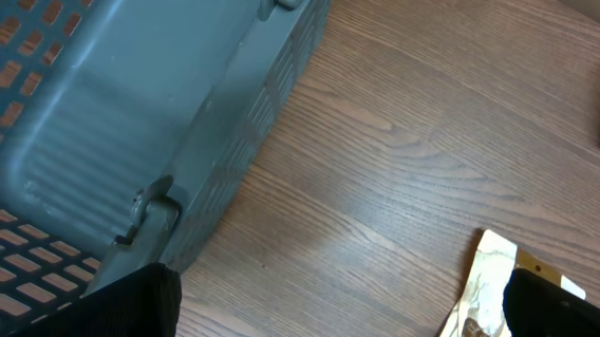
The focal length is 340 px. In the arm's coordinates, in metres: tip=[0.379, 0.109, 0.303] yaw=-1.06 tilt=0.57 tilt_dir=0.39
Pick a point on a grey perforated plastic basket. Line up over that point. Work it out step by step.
Grey perforated plastic basket: at (153, 57)
Where the gripper would land: (317, 219)
Gap right in the picture: about -0.197 m
Gap up in the picture: about 0.187 m
Picture right, in the arm's axes = (cos(yaw), sin(yaw)) = (cos(-1.06), sin(-1.06)) = (0.489, -0.872)
Picture up, in the arm's axes = (-sin(yaw), cos(yaw)) = (0.872, 0.489)
Move = gap right * picture right + gap up * picture up = -0.197 * (0.489, -0.872) + 0.187 * (0.872, 0.489) = (0.067, 0.263) m
Target = tip + move = (0.379, 0.109) + (0.067, 0.263) = (0.446, 0.372) m
Length of the move = sqrt(0.067^2 + 0.263^2) = 0.271 m
Lined up already (within 0.02 m)? 0.271 >= 0.02, so no
